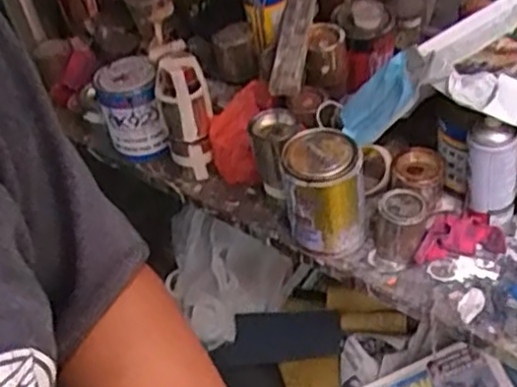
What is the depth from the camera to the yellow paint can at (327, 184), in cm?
91.2
